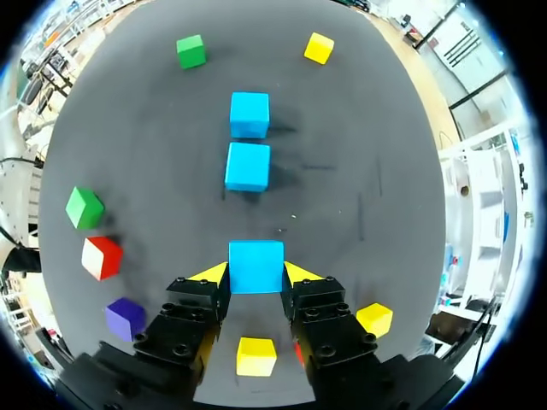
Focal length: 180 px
In this image, the depth of the spot at pixel (393, 158) is roughly 17.5 cm.
The range from the camera to the spot at pixel (306, 154) is 16.2 cm.
Out of the spot at pixel (208, 84) and the spot at pixel (123, 207), the one further from the camera is the spot at pixel (208, 84).
The camera's distance to the spot at pixel (167, 254) comes out to 13.7 cm.
The spot at pixel (299, 162) is at a depth of 16.0 cm.
From the lens, the spot at pixel (114, 148) is about 14.2 cm away.
